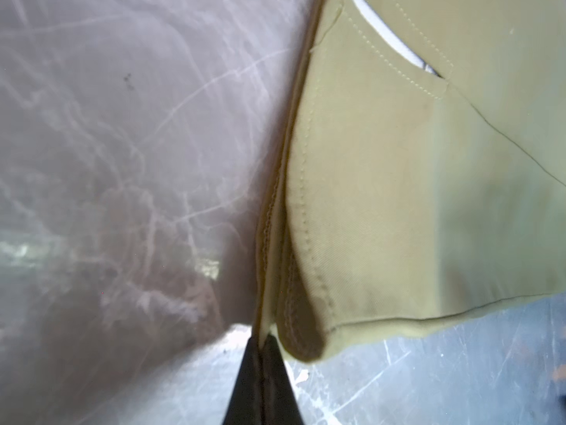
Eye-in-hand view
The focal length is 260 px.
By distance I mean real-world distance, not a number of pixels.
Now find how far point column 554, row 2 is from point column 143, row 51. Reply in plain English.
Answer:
Approximately 0.321 m.
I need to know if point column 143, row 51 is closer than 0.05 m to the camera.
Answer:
no
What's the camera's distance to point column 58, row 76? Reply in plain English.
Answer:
0.064 m from the camera.
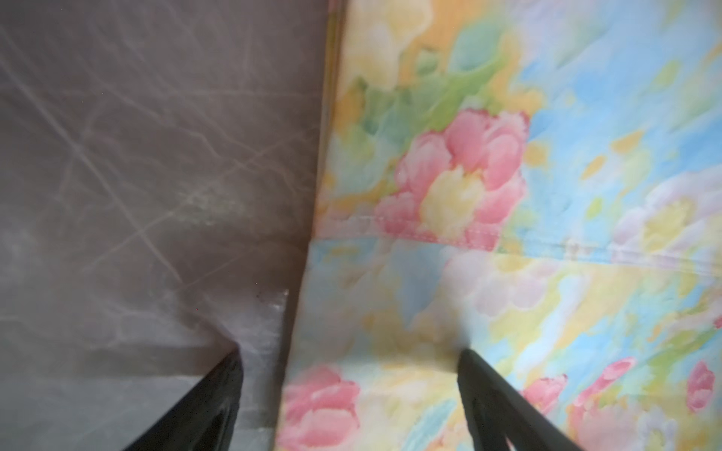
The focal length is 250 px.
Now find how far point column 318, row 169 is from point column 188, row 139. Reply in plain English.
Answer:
Approximately 0.036 m.
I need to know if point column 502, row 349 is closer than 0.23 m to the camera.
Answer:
yes
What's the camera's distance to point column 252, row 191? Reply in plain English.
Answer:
0.077 m from the camera.
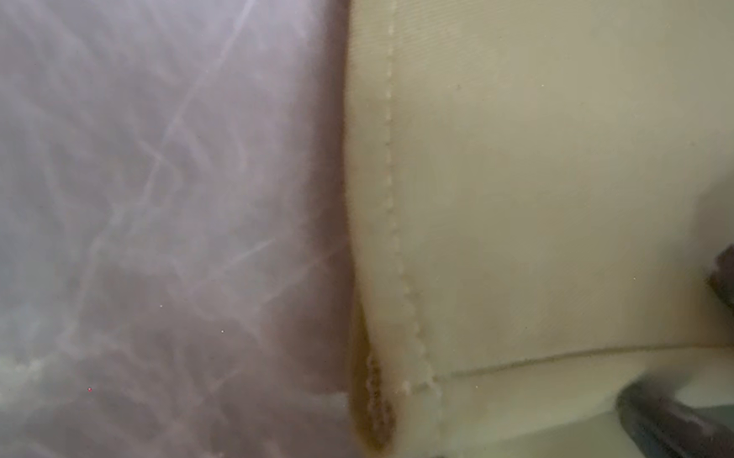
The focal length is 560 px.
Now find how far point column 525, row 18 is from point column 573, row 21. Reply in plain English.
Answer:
Approximately 0.010 m.
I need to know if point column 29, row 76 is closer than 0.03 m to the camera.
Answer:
no
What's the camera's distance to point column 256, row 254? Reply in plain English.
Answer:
0.088 m from the camera.
